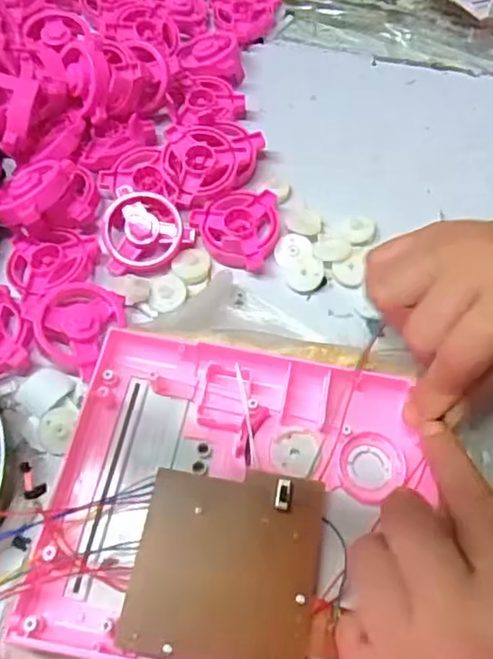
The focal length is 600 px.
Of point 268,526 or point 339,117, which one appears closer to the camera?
point 268,526

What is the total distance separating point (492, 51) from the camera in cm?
42.4

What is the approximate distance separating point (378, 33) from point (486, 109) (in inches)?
4.07

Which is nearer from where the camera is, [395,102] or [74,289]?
[74,289]

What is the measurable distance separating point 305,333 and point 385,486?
9.8 centimetres

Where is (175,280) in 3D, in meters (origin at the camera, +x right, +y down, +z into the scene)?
(-0.042, -0.030, 0.358)

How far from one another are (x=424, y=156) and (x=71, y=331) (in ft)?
0.857

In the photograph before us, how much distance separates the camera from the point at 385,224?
376 mm

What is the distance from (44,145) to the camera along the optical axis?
37.9 cm

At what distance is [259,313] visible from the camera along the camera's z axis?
13.72 inches

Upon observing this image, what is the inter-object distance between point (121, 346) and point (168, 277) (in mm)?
74

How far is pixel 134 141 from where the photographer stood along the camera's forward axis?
38.7 cm

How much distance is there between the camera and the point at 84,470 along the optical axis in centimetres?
27.9

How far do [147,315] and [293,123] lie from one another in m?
0.180

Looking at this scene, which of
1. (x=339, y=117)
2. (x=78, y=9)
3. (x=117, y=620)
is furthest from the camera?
(x=78, y=9)

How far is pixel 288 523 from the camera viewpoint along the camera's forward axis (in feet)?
0.858

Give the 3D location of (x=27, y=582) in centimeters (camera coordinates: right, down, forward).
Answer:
(-8.4, 9.6, 24.7)

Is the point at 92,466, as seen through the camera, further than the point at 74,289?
No

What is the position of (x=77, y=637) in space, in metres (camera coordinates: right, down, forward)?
(-0.065, 0.118, 0.250)

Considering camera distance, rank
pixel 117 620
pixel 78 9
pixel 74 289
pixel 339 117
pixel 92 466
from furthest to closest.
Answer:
pixel 78 9
pixel 339 117
pixel 74 289
pixel 92 466
pixel 117 620

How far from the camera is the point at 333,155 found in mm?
412

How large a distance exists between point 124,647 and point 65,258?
0.677 ft

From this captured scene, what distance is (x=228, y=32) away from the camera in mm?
438
